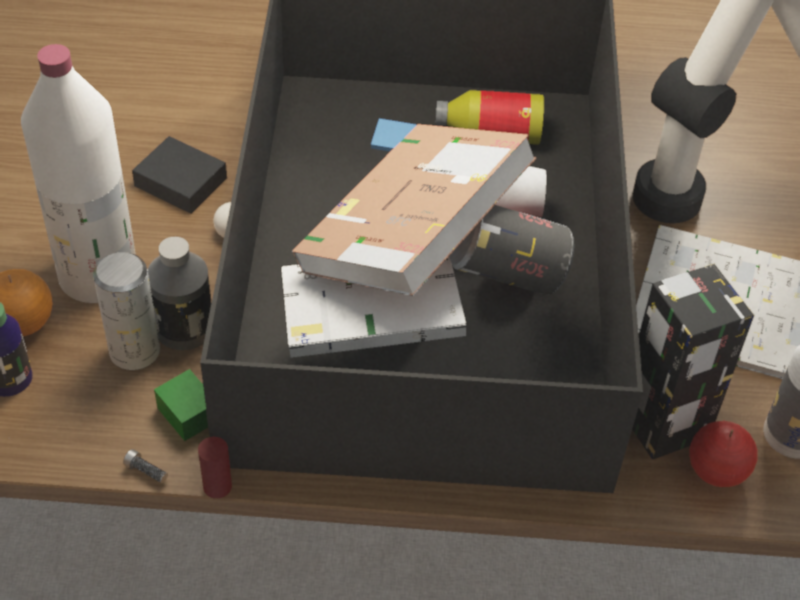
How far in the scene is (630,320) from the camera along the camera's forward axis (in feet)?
4.220

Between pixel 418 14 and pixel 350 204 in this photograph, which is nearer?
pixel 350 204

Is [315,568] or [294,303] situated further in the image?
[315,568]

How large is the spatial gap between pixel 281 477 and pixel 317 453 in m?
0.051

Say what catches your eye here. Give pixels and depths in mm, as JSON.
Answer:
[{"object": "book", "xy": [367, 313], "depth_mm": 1333}]

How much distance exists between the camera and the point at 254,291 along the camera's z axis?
1.499 metres

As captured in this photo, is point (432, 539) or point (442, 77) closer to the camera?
point (442, 77)

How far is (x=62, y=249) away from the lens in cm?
142.6

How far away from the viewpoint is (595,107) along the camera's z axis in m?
1.654

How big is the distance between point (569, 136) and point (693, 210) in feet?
0.630

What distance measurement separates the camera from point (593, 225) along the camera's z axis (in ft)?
5.194

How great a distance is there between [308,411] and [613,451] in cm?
29.3

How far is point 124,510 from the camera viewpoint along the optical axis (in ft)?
6.958

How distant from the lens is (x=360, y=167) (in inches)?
64.26

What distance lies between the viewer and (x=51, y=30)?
1783 millimetres

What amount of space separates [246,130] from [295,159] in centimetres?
21.7

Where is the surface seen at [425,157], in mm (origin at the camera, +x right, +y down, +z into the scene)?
(26, -148, 1404)

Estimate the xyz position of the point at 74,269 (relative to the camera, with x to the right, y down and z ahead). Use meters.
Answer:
(-0.347, -0.033, 1.445)
